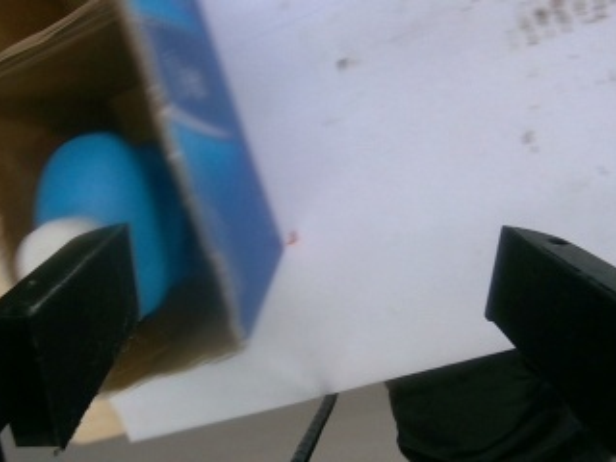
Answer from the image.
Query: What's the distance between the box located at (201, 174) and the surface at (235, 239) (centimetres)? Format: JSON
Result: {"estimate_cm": 4.2}
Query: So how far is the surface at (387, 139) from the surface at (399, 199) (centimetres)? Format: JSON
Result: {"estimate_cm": 4.6}
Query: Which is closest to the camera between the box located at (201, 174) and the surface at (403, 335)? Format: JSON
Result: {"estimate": "box located at (201, 174)"}
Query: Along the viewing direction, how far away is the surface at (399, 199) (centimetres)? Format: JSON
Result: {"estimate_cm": 32.7}
